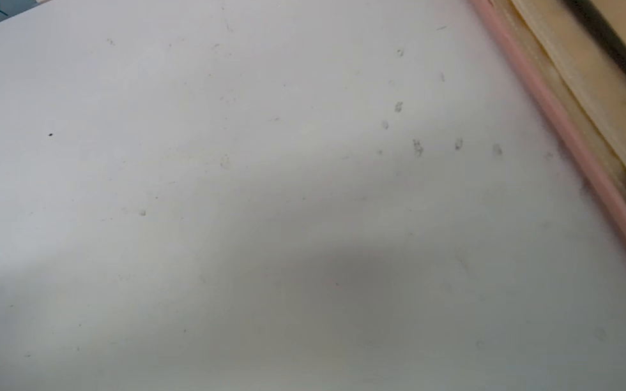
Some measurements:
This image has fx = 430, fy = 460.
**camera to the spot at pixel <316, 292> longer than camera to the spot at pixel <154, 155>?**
no

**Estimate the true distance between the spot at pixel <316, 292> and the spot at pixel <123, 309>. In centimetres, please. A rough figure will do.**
Straight line: 10 centimetres.

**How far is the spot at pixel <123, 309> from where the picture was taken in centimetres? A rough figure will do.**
Close to 22 centimetres.

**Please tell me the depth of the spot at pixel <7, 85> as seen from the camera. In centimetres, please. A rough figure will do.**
About 29 centimetres.

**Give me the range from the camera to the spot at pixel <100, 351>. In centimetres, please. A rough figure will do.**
That's 21 centimetres.

